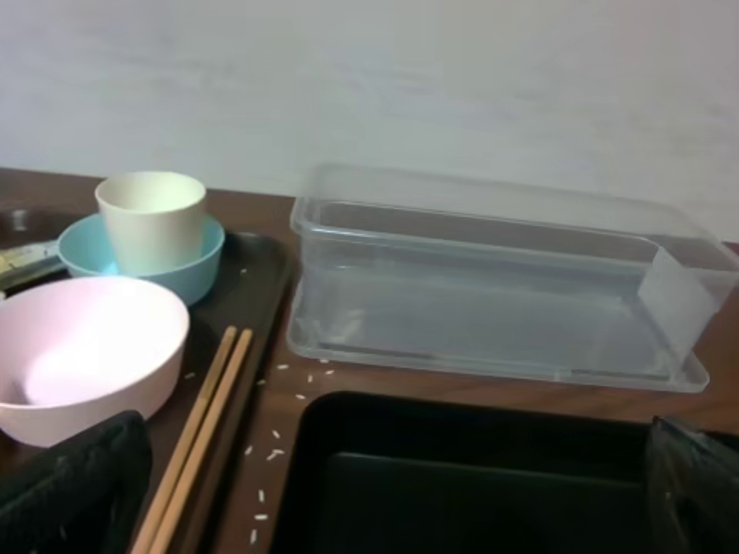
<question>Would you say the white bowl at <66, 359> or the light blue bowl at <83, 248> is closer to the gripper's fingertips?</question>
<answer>The white bowl</answer>
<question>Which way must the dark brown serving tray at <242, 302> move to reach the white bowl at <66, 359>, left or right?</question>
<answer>Left</answer>
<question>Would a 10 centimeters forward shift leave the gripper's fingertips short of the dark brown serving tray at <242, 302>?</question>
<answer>Yes</answer>
